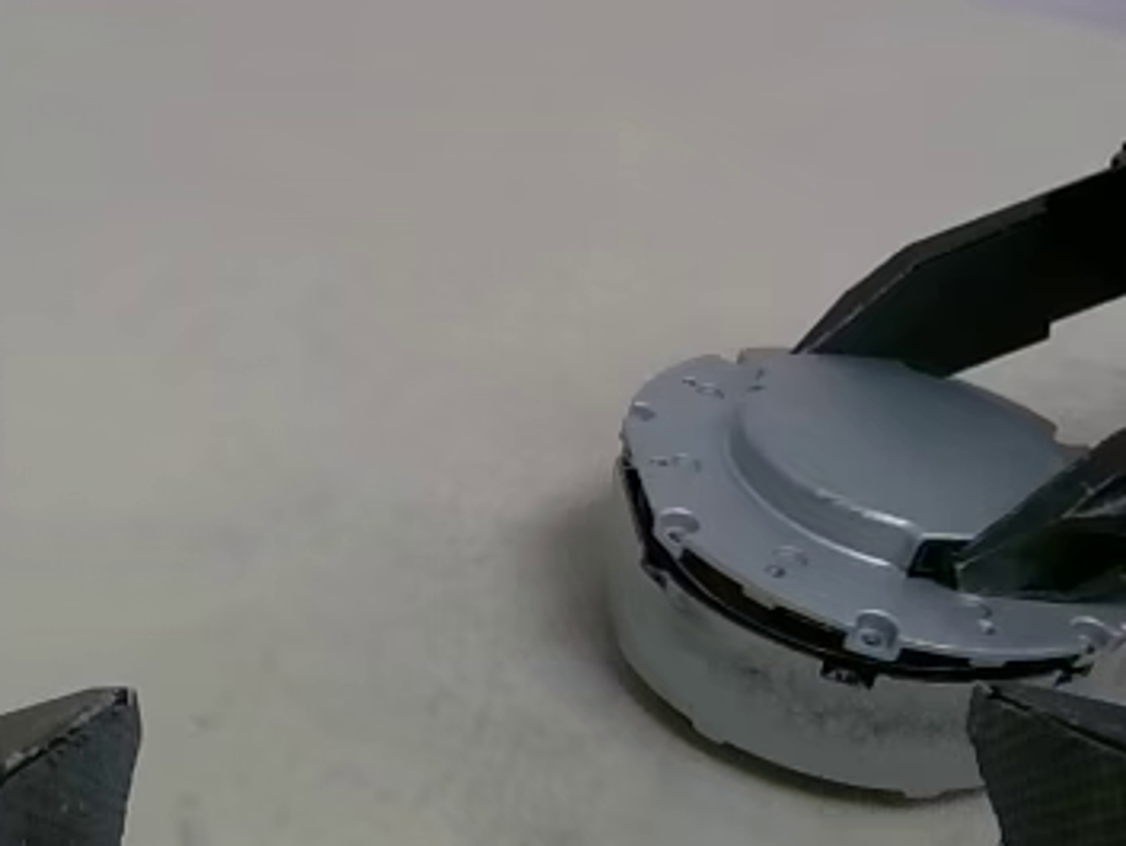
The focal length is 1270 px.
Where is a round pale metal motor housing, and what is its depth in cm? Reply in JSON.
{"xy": [786, 480], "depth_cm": 19.2}
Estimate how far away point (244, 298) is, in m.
0.32
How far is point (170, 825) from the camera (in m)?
0.19
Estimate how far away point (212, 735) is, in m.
0.21
